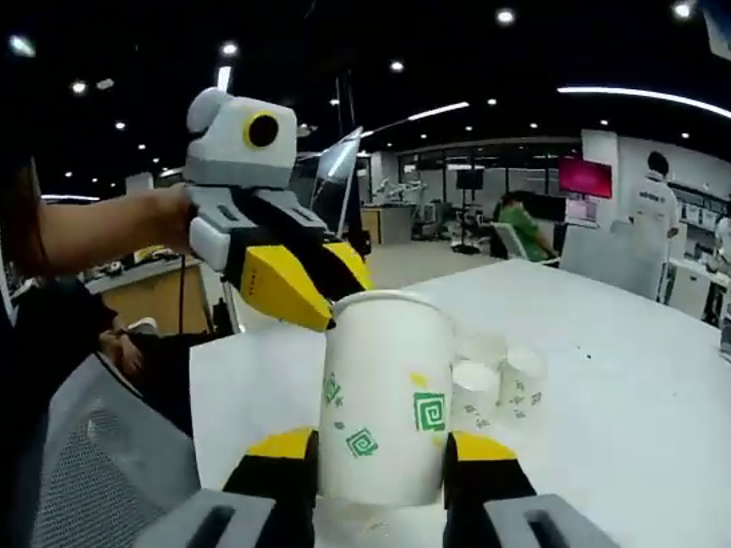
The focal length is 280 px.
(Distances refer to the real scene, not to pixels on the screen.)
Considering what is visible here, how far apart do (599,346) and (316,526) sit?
572 millimetres

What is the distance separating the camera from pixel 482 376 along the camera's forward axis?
255 millimetres

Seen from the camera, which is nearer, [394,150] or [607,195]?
[607,195]

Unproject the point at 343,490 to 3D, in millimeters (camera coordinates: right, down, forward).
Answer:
(-8, 72, 74)

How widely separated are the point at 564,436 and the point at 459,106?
15.176ft

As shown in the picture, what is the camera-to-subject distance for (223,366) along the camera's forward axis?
0.434m

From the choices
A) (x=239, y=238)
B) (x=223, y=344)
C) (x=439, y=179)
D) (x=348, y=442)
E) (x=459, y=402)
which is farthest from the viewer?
(x=439, y=179)

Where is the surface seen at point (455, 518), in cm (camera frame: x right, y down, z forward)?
(2.5, 6.9, 5.5)

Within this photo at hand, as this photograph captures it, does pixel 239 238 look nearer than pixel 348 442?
No

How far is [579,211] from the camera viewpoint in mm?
2243

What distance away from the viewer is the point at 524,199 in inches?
165.65

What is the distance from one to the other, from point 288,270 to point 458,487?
0.109m

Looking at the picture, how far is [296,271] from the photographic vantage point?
127 mm

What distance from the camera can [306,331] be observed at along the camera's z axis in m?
0.553

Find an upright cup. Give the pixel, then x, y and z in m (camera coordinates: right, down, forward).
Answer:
(384,402), at (0.006, 0.044, 0.089)

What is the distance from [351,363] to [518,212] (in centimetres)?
209.5

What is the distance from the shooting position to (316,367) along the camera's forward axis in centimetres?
43.1

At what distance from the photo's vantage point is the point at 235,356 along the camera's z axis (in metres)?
0.463
